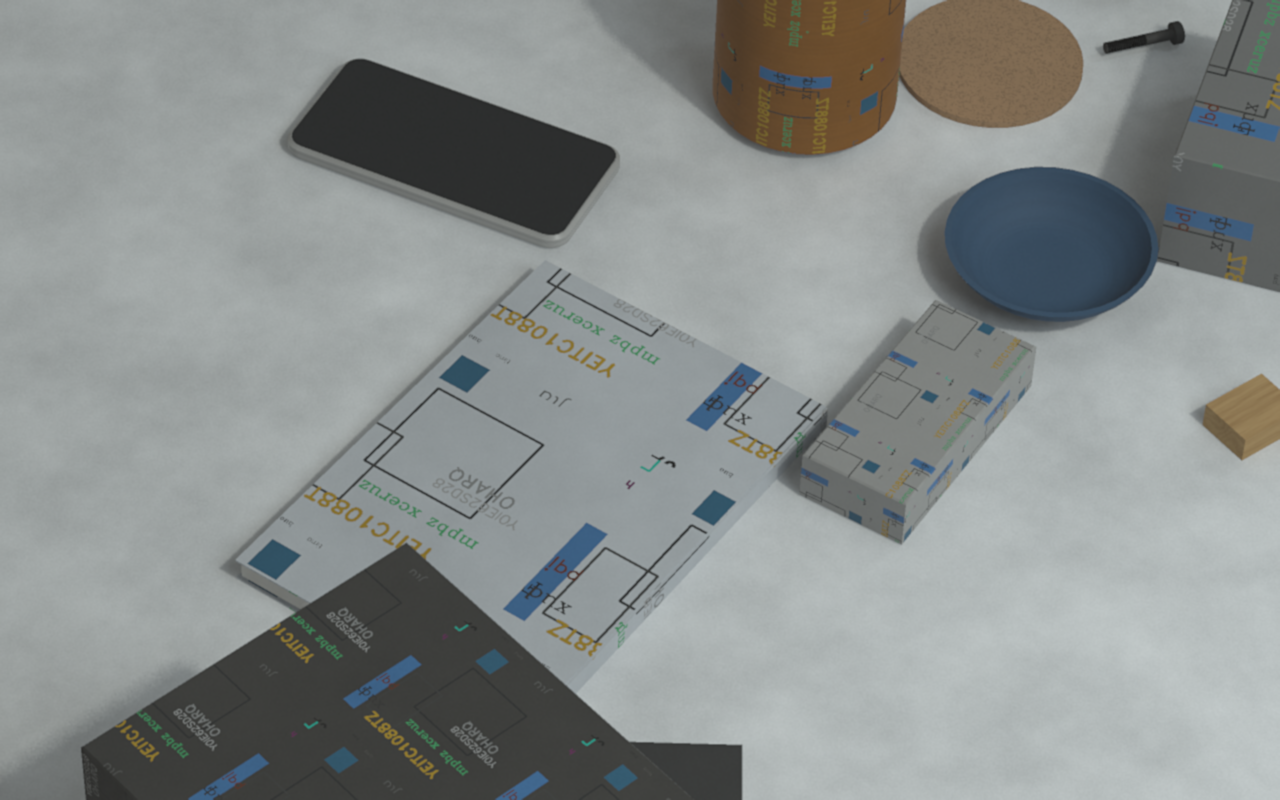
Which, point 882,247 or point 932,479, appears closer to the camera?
point 932,479

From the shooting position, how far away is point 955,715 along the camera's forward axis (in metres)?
1.930

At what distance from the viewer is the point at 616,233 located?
6.968 ft

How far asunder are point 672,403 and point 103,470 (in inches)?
10.02

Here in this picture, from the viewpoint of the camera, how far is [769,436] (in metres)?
2.021

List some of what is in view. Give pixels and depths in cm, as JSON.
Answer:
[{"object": "phone", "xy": [454, 152], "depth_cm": 214.6}, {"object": "bowl", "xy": [1051, 243], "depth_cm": 212.2}]

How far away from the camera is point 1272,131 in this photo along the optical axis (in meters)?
2.083

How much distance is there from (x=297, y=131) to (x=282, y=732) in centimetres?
50.6

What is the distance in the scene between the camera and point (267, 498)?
6.574 ft

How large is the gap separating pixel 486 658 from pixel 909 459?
315 millimetres

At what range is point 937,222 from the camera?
2.135 m

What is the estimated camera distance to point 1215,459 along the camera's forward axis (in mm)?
2036

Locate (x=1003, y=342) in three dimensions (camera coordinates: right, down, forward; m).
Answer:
(0.163, -0.026, 2.044)

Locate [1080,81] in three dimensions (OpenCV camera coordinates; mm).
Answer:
(213, -154, 2202)

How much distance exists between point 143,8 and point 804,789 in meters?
0.570

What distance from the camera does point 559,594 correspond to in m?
1.954

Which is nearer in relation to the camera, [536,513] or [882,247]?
[536,513]
